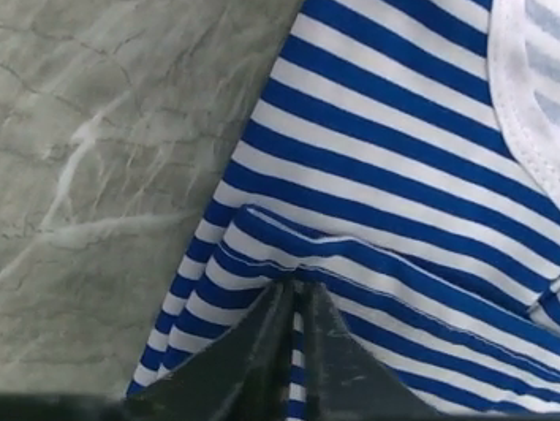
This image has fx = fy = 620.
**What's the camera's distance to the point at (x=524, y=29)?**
Approx. 14.7 centimetres

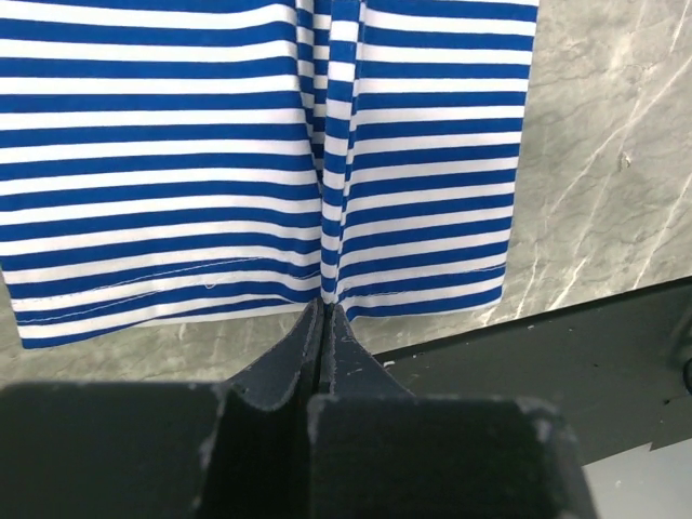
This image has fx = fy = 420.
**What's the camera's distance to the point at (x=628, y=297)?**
Approx. 23.3 centimetres

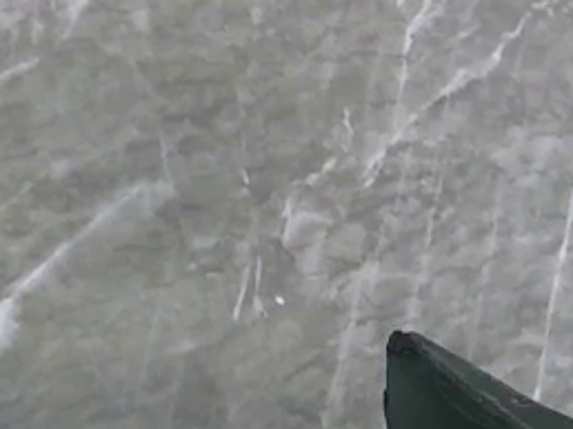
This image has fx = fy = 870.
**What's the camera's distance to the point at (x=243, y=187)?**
Approx. 38.5 centimetres

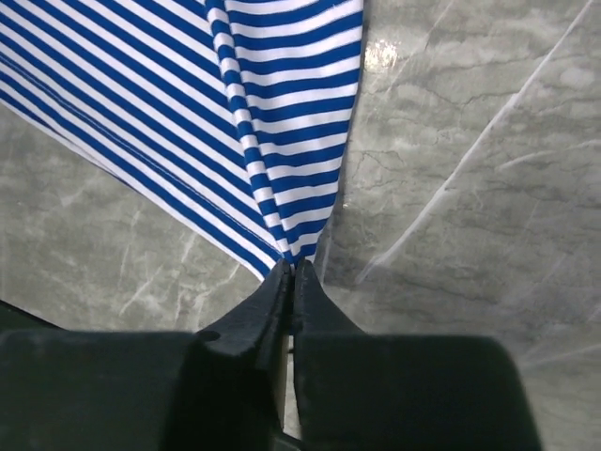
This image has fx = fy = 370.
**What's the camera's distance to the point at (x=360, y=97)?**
Approx. 15.4 centimetres

